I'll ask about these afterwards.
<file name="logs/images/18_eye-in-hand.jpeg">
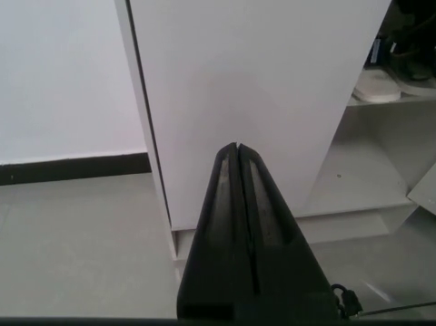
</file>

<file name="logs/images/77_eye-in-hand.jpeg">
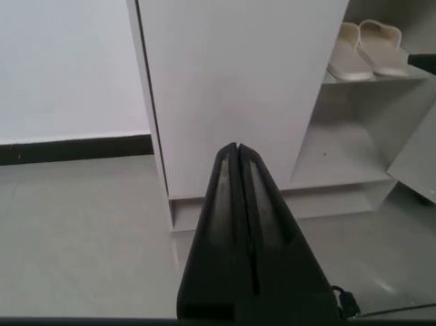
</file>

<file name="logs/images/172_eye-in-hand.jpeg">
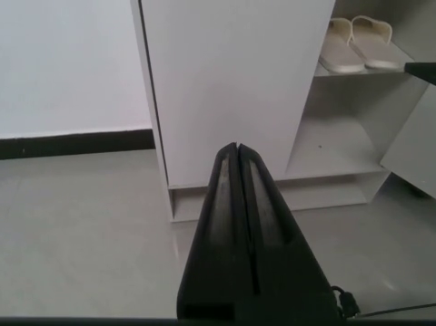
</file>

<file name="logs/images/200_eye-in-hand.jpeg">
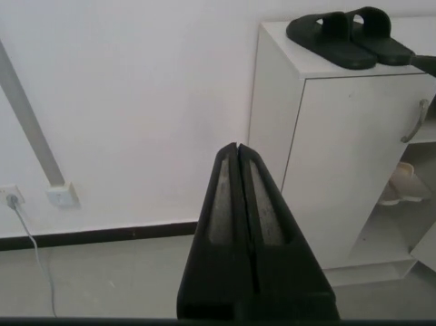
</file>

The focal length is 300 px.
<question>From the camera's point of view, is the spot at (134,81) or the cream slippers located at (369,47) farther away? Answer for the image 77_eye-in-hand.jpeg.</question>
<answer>The spot at (134,81).</answer>
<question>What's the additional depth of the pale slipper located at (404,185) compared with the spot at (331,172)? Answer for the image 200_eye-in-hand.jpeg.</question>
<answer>About 8.7in.</answer>
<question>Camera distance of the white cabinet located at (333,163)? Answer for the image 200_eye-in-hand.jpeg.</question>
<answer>About 20.1in.</answer>
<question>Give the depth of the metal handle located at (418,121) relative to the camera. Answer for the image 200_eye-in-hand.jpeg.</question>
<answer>About 18.7in.</answer>
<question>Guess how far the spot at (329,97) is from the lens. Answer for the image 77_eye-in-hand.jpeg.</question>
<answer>About 26.9in.</answer>
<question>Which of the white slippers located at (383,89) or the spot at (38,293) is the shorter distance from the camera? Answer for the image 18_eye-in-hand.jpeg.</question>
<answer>The white slippers located at (383,89).</answer>
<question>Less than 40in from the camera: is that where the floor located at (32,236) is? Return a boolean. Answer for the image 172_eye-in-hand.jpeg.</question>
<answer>True</answer>
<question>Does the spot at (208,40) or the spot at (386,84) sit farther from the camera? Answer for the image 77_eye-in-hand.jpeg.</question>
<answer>The spot at (386,84).</answer>
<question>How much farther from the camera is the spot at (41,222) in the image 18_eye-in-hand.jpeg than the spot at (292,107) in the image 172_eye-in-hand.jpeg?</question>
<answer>5.9in.</answer>
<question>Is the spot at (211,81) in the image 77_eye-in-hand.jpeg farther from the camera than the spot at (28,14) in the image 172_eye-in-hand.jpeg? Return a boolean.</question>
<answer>False</answer>
